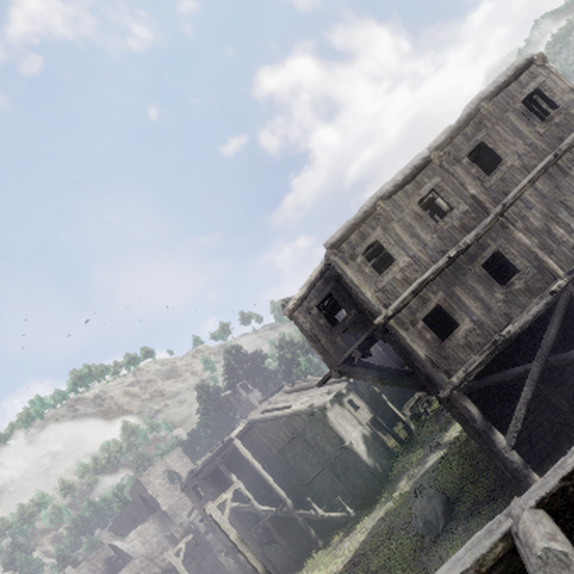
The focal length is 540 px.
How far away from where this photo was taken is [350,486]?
34.9 meters

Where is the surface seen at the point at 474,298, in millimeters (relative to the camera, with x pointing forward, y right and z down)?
(15459, 5610, 337)

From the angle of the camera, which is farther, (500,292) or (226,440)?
(226,440)

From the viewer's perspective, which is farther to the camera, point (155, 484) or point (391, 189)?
point (155, 484)

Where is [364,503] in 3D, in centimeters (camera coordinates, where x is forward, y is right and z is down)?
(3440, 512, 1403)

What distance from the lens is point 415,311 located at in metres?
15.8

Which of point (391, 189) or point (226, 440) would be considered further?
point (226, 440)

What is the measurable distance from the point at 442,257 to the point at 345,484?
77.7 feet

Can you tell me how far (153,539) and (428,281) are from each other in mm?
59952

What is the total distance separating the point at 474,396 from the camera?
17048mm

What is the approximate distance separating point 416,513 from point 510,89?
15.2 metres

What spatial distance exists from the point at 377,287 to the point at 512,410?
6.08m

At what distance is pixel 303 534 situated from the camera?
37484 millimetres

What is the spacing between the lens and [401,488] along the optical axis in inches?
1146

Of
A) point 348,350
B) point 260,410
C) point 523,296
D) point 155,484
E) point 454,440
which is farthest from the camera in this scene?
point 155,484

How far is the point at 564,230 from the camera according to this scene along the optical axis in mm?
15059

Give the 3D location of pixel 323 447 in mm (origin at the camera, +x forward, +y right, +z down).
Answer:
(35545, 2571, 10595)

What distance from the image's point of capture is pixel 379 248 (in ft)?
68.0

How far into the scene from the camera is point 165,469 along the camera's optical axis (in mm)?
68297

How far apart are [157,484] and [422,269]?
5947cm

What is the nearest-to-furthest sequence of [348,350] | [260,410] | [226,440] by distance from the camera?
[348,350] → [226,440] → [260,410]

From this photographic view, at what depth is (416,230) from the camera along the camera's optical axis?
53.3 ft

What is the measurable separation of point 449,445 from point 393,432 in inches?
407
